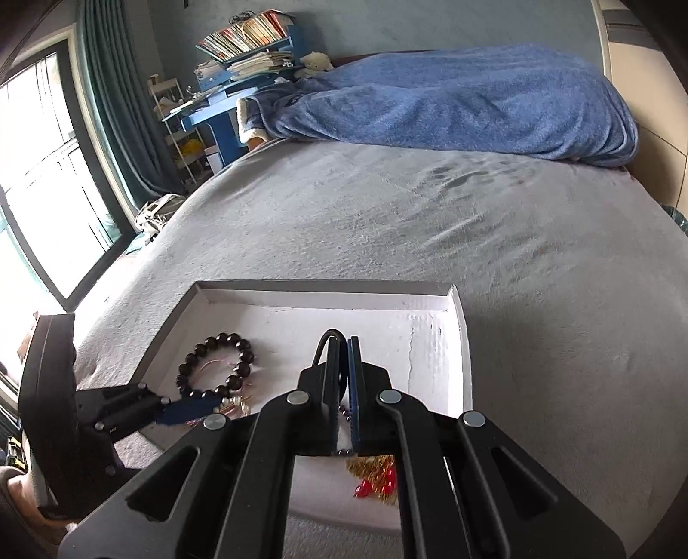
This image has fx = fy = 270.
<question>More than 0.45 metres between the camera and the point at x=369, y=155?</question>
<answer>Yes</answer>
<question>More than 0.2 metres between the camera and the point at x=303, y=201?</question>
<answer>Yes</answer>
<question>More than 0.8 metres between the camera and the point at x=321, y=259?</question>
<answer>No</answer>
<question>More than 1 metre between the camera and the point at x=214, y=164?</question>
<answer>Yes</answer>
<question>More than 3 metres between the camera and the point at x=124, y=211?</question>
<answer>No</answer>
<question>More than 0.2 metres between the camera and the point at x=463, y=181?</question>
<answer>Yes</answer>
